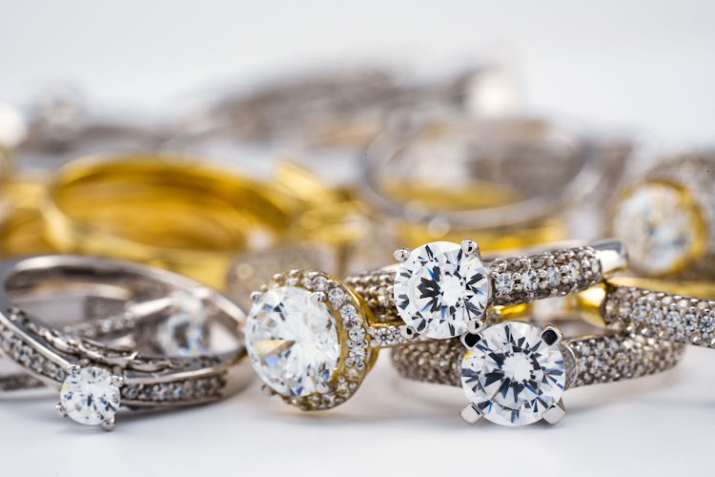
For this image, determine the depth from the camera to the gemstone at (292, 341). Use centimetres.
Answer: 9.3
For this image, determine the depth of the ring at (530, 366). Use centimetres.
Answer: 9.0
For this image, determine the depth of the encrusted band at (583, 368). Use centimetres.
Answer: 9.3
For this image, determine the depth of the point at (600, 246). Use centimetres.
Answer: 9.4
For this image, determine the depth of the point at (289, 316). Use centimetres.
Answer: 9.3
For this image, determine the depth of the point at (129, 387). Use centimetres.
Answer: 9.4
